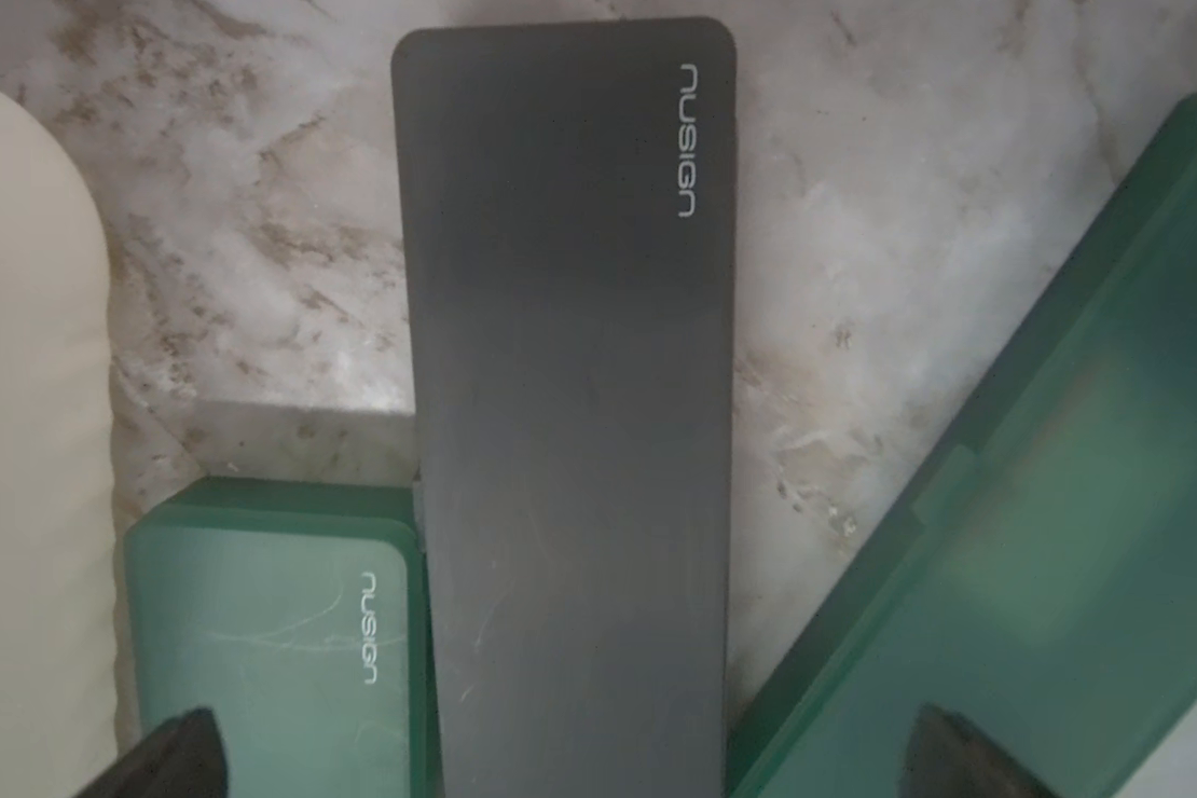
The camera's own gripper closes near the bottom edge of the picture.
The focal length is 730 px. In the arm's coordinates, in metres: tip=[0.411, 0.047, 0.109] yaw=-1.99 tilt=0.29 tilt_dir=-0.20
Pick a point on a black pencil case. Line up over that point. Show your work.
Black pencil case: at (569, 459)
Where the gripper would land: (593, 521)
Gap right in the image ~ -0.005 m
Gap up in the image ~ 0.014 m
Image right, in the arm's axes = (cos(yaw), sin(yaw)) = (cos(-1.99), sin(-1.99)) = (-0.407, -0.913)
Image up, in the arm's axes = (-sin(yaw), cos(yaw)) = (0.913, -0.407)
Move = gap right * image right + gap up * image up = -0.005 * (-0.407, -0.913) + 0.014 * (0.913, -0.407) = (0.015, -0.001) m
Target = tip + move = (0.411, 0.047) + (0.015, -0.001) = (0.426, 0.046) m
Length of the move = sqrt(0.015**2 + (-0.001)**2) = 0.015 m
Already lined up (within 0.02 m)? 0.015 < 0.02, so yes
